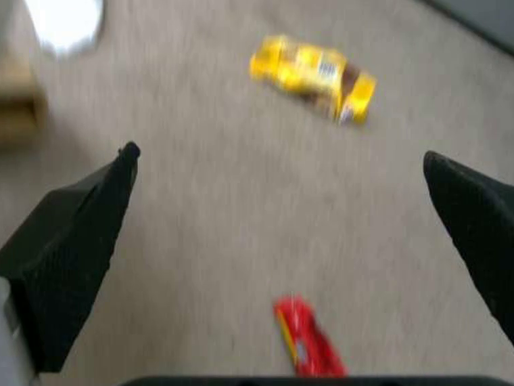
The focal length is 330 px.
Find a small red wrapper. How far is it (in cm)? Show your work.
Location: (306, 345)
Edge pixels: (289, 349), (323, 331)
Size in pixels = sqrt((323 - 289)^2 + (349 - 331)^2) = 38 px
Physical size ≈ 3.2 cm
Distance from the camera = focal length * physical size / size in pixels = 330 * 3.2 / 38 = 27.8 cm
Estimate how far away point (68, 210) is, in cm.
8.9
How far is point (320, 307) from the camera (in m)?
0.294
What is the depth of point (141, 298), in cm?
25.7
